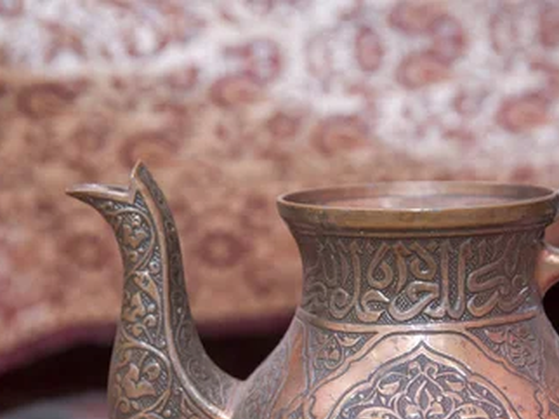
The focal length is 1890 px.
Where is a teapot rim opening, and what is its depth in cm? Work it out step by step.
Pixel: (422, 206)
Edge pixels: (280, 206), (558, 202)
Size in pixels = √((558 - 280)² + (206 - 202)²) = 278 px
Physical size ≈ 9.6 cm
Depth = focal length × physical size / size in pixels = 1890 × 9.6 / 278 = 65.3 cm
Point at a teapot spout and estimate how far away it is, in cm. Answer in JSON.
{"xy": [160, 362], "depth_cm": 67.5}
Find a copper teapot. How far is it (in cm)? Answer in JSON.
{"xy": [424, 383], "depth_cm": 63.4}
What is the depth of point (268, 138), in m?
0.959
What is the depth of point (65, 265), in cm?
99.0
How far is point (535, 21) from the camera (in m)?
0.978
